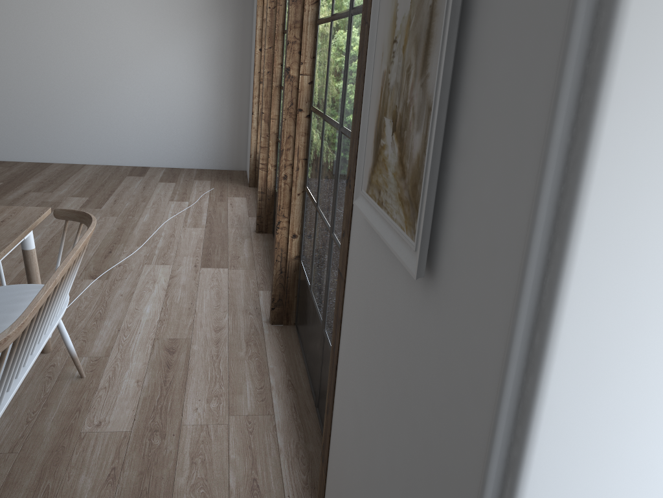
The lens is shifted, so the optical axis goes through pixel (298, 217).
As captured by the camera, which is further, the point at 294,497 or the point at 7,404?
the point at 294,497

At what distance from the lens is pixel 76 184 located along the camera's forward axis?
6.33 metres

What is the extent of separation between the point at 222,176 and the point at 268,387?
186 inches

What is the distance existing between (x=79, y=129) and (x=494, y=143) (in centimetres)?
732

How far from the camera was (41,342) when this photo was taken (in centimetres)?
211

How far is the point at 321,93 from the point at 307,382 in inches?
55.4

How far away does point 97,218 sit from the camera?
516 centimetres

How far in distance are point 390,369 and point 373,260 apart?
230 mm

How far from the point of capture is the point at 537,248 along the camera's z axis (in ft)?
1.81

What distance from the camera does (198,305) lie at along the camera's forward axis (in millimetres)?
3572

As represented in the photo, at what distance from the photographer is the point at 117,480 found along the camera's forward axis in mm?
2100

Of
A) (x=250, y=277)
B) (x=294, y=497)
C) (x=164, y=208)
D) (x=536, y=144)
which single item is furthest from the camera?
(x=164, y=208)

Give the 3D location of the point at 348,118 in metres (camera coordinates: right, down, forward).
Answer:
(0.18, -0.37, 2.13)

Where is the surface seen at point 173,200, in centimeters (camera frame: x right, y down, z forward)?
(-130, -18, 594)

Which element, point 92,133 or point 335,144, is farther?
point 92,133

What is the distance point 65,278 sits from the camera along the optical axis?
213 centimetres

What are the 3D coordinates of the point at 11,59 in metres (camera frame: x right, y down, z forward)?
(-3.49, -1.92, 6.93)

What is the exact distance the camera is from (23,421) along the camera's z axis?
2383 mm

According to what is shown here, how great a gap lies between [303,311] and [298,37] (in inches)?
56.6

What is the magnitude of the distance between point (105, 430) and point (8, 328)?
41.7 inches

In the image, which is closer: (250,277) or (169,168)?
(250,277)

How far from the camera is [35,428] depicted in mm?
2350

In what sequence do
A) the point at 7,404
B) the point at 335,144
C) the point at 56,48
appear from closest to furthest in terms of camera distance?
the point at 7,404, the point at 335,144, the point at 56,48
